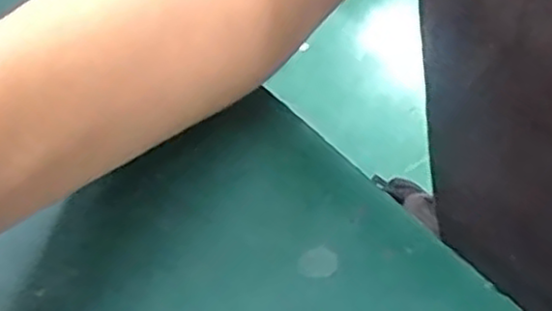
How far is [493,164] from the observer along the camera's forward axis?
312mm

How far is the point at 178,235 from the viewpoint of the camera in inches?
10.91

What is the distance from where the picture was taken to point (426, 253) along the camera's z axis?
270mm

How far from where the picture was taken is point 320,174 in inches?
11.63

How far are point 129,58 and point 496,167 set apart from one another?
0.162 m

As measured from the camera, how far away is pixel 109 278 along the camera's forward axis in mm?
265

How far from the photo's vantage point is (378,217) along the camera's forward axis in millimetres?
281

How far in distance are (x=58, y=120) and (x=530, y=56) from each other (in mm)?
178

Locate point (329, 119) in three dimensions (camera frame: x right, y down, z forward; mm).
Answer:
(44, -31, 609)

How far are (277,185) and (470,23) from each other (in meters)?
0.101

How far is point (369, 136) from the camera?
61.9 cm

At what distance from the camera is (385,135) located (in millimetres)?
621

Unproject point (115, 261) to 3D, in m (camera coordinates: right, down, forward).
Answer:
(-0.058, 0.038, 0.270)

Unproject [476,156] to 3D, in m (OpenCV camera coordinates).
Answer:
(0.087, 0.000, 0.316)

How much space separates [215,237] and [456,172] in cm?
11.6

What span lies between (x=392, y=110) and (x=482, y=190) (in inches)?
11.88

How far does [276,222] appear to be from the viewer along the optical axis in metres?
0.281

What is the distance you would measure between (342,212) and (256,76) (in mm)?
71
